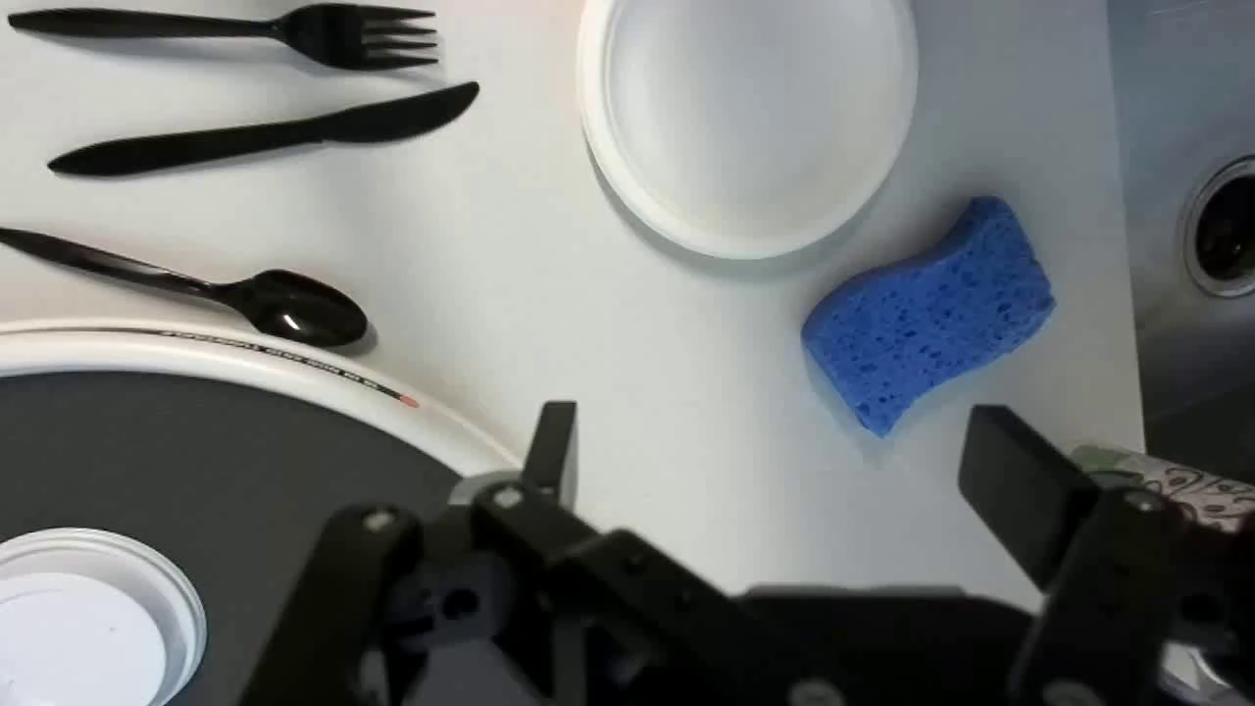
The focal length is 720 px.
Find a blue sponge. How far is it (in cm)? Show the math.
Location: (929, 315)
Opposite edges: (832, 381), (1031, 248)
Span in the image = √((1031 - 832)² + (381 - 248)²) = 239 px
Real span ≈ 11.2 cm
Distance from the camera = focal length · real span / span in the image = 720 · 11.2 / 239 = 33.7 cm
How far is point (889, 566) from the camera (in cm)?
40.1
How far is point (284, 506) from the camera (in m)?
0.305
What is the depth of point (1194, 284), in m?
0.611
